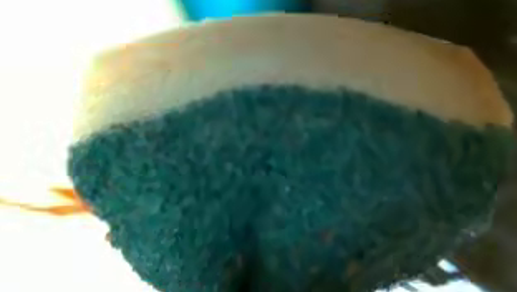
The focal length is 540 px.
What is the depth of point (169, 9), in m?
0.146
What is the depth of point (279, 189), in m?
0.074
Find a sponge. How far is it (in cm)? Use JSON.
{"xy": [285, 189], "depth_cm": 7.4}
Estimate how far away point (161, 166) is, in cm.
7.5
